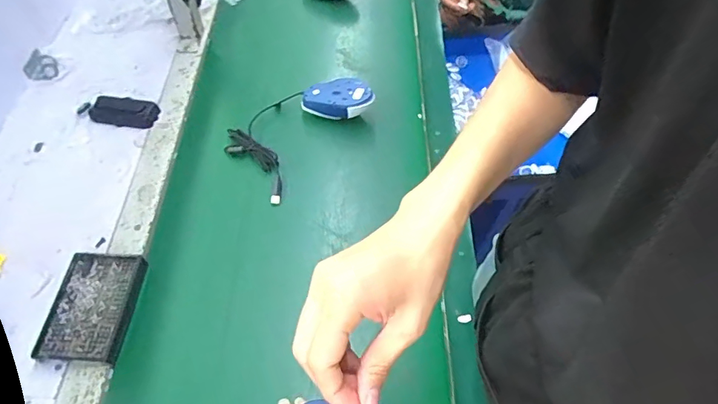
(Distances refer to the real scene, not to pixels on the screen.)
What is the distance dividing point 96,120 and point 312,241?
1.363 ft

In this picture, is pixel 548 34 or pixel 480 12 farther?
pixel 480 12

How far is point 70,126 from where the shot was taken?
0.743 metres

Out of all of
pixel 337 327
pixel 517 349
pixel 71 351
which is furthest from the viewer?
pixel 71 351

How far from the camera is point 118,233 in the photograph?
0.640m

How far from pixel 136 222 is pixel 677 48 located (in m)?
0.643

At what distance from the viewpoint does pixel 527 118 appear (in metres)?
0.363

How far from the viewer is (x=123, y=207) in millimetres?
664

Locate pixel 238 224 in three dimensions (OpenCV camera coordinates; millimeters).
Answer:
(-169, 32, 649)

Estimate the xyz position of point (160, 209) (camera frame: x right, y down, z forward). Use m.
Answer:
(-0.285, 0.011, 0.660)

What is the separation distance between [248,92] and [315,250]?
570 millimetres

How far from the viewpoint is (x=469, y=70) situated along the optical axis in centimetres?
110.5

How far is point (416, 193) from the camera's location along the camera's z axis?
0.341 m

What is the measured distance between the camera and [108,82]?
80.2 cm

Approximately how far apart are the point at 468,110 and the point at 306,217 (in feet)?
1.749

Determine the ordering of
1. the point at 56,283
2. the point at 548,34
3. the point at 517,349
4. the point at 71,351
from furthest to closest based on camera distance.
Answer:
the point at 56,283 → the point at 71,351 → the point at 517,349 → the point at 548,34

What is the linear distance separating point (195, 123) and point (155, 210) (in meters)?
0.172

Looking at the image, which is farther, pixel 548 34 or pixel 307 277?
pixel 307 277

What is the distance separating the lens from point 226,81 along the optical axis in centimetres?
101.6

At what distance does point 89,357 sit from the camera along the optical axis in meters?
0.532

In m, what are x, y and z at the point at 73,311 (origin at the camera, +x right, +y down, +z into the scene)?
(-0.349, 0.133, 0.562)

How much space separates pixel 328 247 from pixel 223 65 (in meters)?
0.547

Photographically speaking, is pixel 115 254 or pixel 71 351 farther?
pixel 115 254
